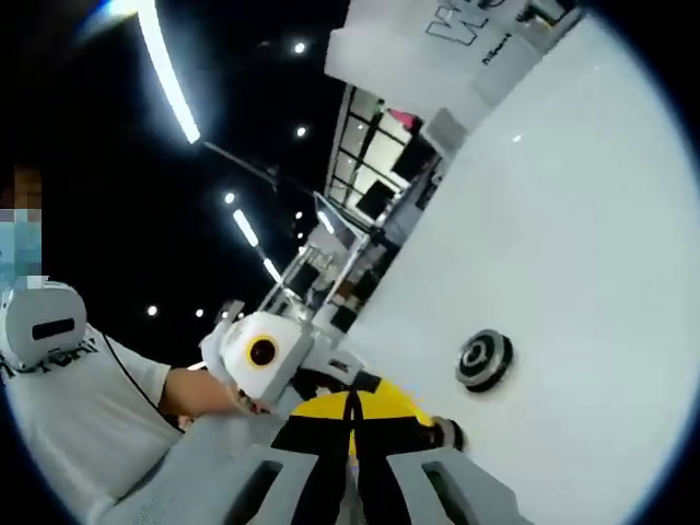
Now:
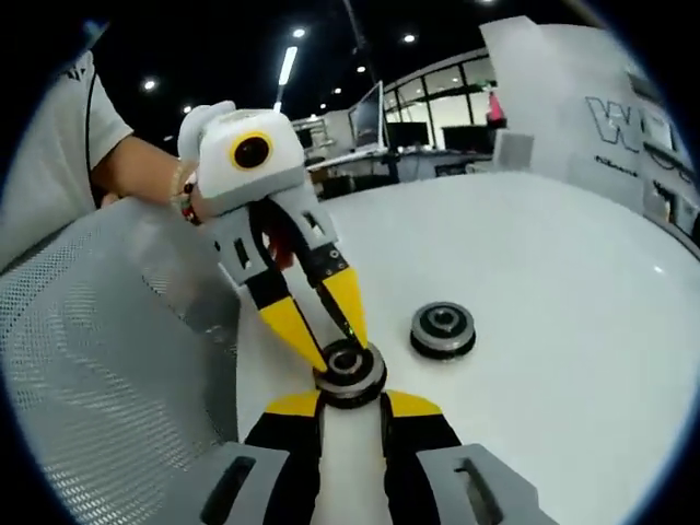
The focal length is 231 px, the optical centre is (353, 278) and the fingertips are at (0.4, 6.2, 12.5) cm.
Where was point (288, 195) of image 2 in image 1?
[310, 357]
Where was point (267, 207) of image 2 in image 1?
[304, 374]
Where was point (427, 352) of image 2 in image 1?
[480, 388]
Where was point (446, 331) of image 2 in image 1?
[483, 362]
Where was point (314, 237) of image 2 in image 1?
[347, 375]
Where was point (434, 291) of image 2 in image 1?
[465, 330]
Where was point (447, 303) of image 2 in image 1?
[472, 338]
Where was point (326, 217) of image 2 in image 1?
[347, 354]
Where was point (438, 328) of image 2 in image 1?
[474, 366]
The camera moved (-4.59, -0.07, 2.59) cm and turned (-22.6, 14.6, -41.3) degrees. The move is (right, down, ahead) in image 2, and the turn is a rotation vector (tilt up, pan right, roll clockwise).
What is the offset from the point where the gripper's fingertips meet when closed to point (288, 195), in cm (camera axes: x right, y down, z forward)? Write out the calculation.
Match in image 1: (310, 357)
Lens distortion: small
With the camera's turn undone = (310, 357) rotated by (22.6, -14.6, 41.3) degrees = (238, 200)
Shift in x = 238 − 288 = -50 px
Pixels from centre = 238 − 353 = -115 px
Depth = (focal length × move right − pixels from centre × move ahead) ÷ shift = (231 × (-4.59) − (-115) × 2.59) ÷ (-50) = (-1060.29 − (-297.85)) ÷ (-50) = -762.44 ÷ (-50) = 15.2 cm
Right of the camera ≈ -4.6 cm
Down from the camera ≈ -5.9 cm
From the fingertips = (right, down, depth) − fingertips = (-4.6, -5.9, 15.2) − (0.4, 6.2, 12.5) = (-5.0, -12.1, 2.7) cm
Would closing now pinch that exact spot? no
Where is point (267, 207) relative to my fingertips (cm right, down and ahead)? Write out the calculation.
Match in image 1: (304, 374)
Lens distortion: small
With the camera's turn undone = (304, 374) rotated by (22.6, -14.6, 41.3) degrees = (222, 210)
Shift in x = 222 − 267 = -45 px
Pixels from centre = 222 − 353 = -131 px
Depth = (focal length × move right − pixels from centre × move ahead) ÷ shift = (231 × (-4.59) − (-131) × 2.59) ÷ (-45) = (-1060.29 − (-339.29)) ÷ (-45) = -721 ÷ (-45) = 16.0 cm
Right of the camera ≈ -6.4 cm
Down from the camera ≈ -5.4 cm
From the fingertips = (right, down, depth) − fingertips = (-6.4, -5.4, 16.0) − (0.4, 6.2, 12.5) = (-6.8, -11.6, 3.5) cm
Would closing now pinch that exact spot? no
